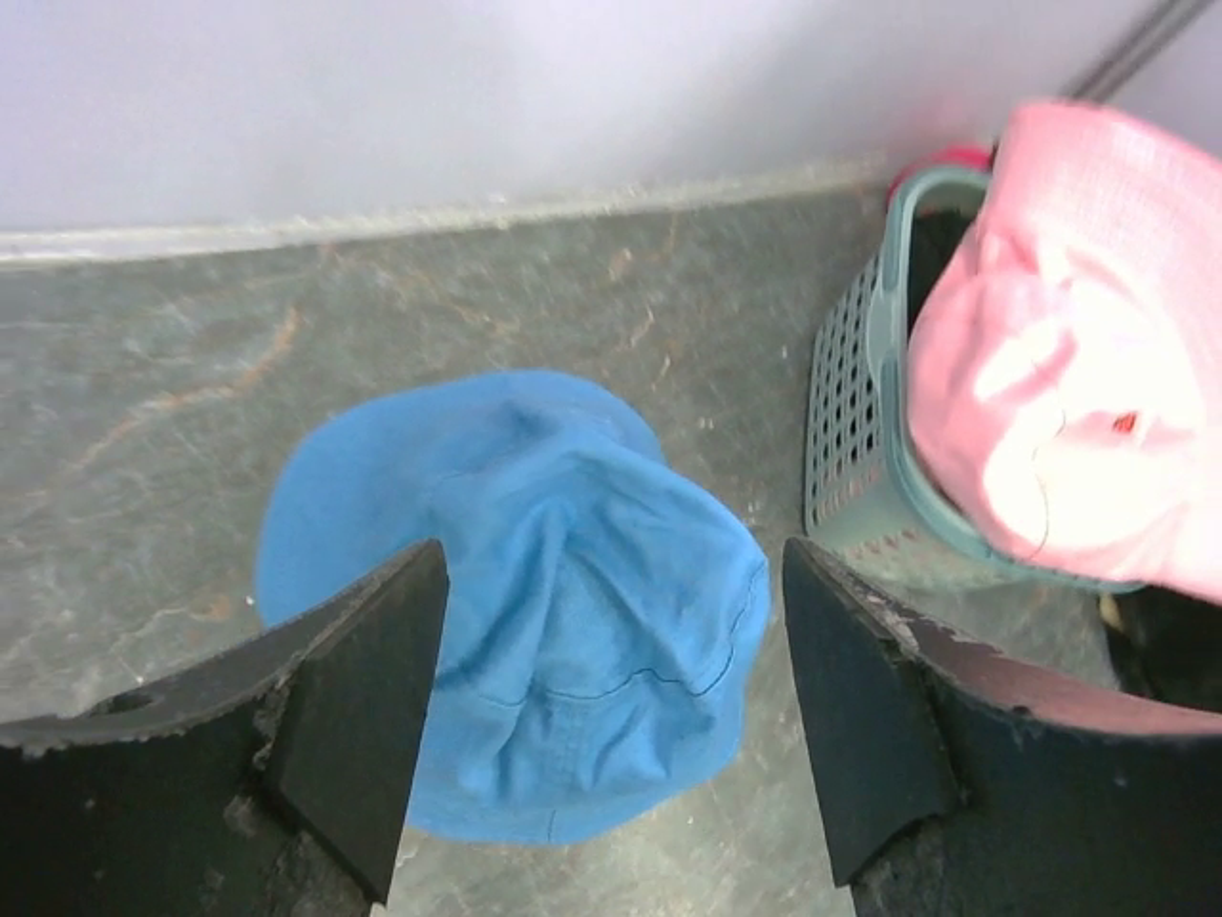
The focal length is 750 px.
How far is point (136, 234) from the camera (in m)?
0.529
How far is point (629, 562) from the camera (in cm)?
27.8
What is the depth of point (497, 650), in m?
0.260
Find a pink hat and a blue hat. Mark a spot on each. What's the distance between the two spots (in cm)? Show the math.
Pink hat: pixel (1066, 342), depth ≈ 37.5 cm
Blue hat: pixel (608, 612), depth ≈ 27.9 cm
Gap across the image ≈ 25.9 cm
Depth gap = 37.5 − 27.9 = 9.6 cm
Total distance = √(gap across the image² + depth gap²) = √(25.9² + 9.6²) = 27.6 cm
